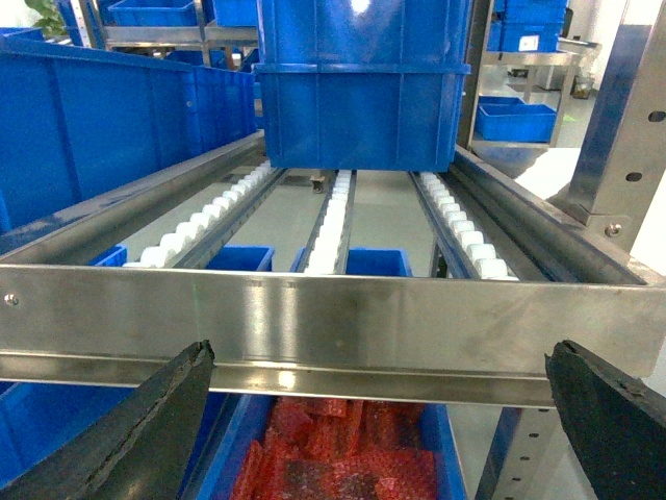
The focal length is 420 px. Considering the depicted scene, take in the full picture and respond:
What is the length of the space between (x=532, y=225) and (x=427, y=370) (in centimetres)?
23.0

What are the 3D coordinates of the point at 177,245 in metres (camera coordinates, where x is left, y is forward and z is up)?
(0.151, 0.388, 0.013)

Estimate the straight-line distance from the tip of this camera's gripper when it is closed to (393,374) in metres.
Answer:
0.202

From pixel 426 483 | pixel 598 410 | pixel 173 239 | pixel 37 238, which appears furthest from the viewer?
pixel 426 483

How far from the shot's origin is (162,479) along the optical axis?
0.078 m

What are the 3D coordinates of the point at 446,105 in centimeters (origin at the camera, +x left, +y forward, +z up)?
(-17.2, 67.0, 24.7)

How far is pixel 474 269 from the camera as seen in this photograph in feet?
1.173

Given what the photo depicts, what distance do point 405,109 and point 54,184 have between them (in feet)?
1.637

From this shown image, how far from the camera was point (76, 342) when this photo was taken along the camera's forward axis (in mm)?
298

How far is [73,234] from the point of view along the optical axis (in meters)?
0.362

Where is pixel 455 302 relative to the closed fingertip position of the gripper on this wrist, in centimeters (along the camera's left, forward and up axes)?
(-6.4, 16.2, -0.4)

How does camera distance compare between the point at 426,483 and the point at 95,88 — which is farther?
the point at 426,483

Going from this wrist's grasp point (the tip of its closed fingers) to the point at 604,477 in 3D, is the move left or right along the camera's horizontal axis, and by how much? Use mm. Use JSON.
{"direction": "right", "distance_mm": 45}

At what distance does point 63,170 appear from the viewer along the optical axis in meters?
0.431

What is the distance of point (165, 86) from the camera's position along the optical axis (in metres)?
0.645

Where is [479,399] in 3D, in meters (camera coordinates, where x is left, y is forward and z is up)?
(-0.097, 0.290, -0.098)

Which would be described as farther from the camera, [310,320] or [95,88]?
[95,88]

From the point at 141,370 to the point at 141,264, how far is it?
3.22 inches

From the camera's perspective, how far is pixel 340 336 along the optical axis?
0.924 feet

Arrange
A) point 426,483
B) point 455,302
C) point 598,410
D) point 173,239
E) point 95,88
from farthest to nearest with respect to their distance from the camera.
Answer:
point 426,483 → point 95,88 → point 173,239 → point 455,302 → point 598,410

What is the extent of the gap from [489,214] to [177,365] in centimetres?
53.1

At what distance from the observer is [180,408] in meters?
0.082

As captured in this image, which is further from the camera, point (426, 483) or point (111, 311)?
point (426, 483)

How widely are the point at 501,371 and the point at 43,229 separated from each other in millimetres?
379

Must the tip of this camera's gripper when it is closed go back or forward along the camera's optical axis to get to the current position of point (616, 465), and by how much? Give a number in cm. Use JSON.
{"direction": "back", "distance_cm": 2.1}

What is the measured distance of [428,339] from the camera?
27.6 centimetres

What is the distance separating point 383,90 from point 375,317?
50.4 centimetres
